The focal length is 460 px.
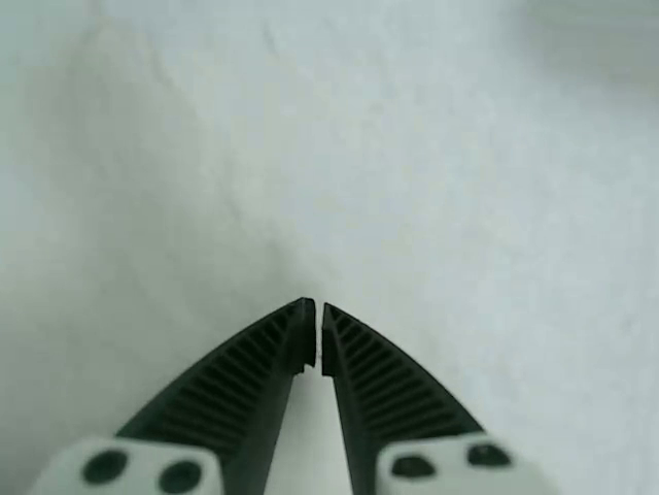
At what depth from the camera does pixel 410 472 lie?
7.4 cm

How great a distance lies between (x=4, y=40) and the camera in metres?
0.15

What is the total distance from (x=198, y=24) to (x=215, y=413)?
11.9cm

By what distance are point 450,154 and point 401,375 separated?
0.07 m

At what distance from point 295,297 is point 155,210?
0.05m

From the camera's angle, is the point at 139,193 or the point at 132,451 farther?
the point at 139,193

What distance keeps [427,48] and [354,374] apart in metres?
0.10

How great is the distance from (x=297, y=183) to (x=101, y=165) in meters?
0.06

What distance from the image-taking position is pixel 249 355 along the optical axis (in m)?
0.10

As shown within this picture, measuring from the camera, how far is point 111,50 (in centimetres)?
14.6

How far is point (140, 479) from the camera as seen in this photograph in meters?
0.07

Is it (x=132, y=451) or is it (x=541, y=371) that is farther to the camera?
(x=541, y=371)

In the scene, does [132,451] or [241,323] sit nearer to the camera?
[132,451]

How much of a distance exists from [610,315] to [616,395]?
23 millimetres

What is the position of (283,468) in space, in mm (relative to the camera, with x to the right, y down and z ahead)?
(-16, 62, 132)

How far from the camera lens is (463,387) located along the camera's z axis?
134mm

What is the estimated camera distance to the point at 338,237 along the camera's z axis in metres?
0.14

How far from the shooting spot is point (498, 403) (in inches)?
5.24

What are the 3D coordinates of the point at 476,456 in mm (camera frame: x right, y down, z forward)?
(22, 34, 77)

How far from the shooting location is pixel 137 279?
13.9 centimetres

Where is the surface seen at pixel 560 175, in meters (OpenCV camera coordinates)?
(0.066, -0.022, 0.140)
